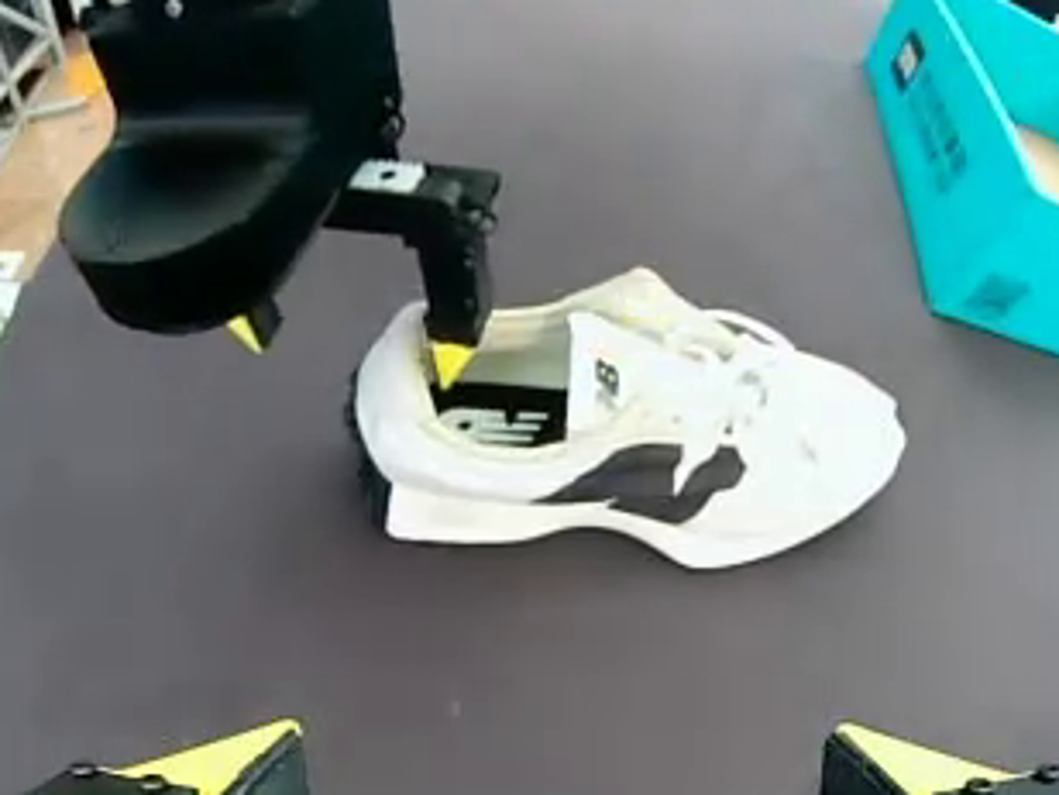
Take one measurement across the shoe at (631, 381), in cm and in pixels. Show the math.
Actual size ~ 12.5 cm
Endpoints: (616, 530), (643, 269)
Apparent size = sqrt((643 - 616)**2 + (530 - 269)**2) = 262 px
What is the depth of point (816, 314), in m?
0.467
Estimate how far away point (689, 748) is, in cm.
33.6
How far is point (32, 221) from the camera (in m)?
1.287
